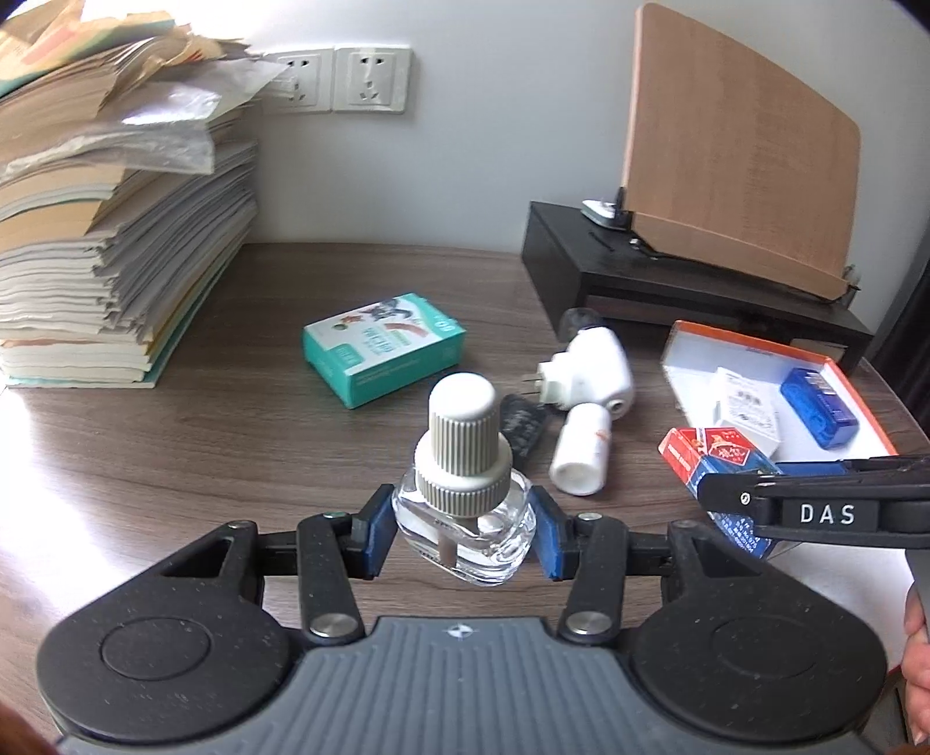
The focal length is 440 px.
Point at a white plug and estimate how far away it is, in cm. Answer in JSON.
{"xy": [592, 370], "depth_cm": 28.9}
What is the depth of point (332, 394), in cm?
30.1
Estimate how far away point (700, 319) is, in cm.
39.2
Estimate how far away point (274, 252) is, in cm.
46.7
